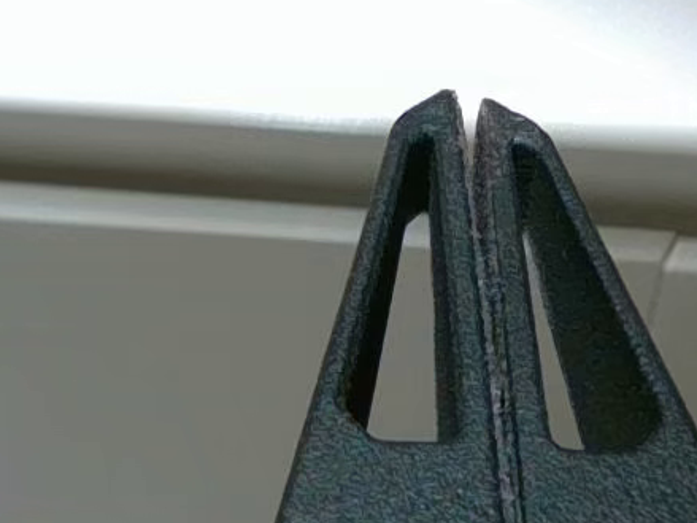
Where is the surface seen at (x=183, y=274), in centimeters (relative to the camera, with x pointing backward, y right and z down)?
(-40.9, -6.5, 0.4)

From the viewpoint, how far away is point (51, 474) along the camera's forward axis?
0.532 meters

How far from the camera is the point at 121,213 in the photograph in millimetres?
393

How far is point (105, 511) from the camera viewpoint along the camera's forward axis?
551mm

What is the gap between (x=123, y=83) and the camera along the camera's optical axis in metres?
0.367

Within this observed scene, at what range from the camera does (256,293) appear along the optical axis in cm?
41.1

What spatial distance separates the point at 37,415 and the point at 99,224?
0.141 meters

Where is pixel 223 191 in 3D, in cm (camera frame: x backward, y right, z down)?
(-38.6, -4.7, -2.7)

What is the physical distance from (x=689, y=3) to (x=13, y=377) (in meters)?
0.334

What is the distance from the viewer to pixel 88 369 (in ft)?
1.520

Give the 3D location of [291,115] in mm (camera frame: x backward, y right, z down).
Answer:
(-352, -20, -51)

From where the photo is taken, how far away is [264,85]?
36.3cm

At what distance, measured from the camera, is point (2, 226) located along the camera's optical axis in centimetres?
40.5

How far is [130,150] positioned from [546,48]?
155 mm

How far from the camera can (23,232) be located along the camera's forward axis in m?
0.406

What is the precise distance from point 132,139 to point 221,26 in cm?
5.8

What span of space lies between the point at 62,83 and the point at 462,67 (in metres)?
0.144
